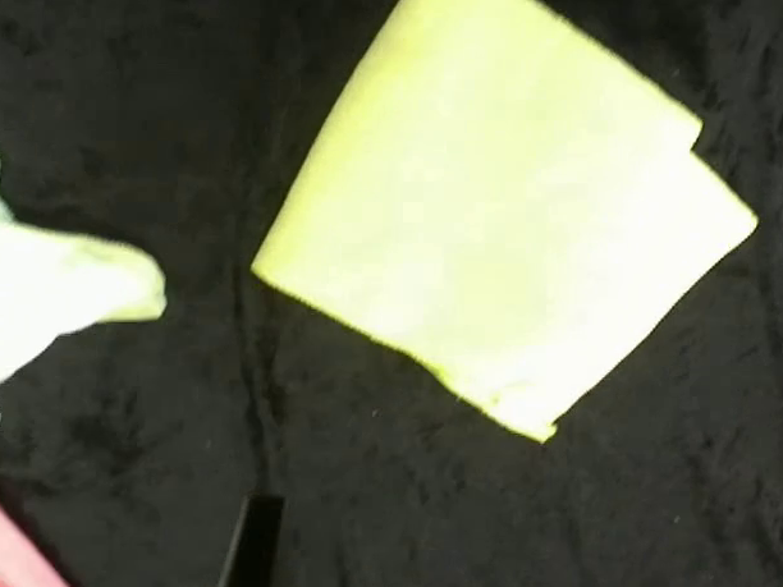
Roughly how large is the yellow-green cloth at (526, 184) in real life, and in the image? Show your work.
Actual size ≈ 16.1 cm
Edge pixels: (409, 353), (616, 56)
Apparent size = √((616 - 409)² + (353 - 56)²) = 362 px
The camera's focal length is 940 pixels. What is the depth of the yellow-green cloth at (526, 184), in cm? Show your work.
Depth = focal length · actual size / apparent size = 940 · 16.1 / 362 = 41.8 cm
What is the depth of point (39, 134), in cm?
40.1
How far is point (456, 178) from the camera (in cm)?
42.2
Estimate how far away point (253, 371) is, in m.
0.467
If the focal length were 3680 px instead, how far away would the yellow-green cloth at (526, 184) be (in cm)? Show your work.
Depth = focal length · actual size / apparent size = 3680 · 16.1 / 362 = 163.7 cm
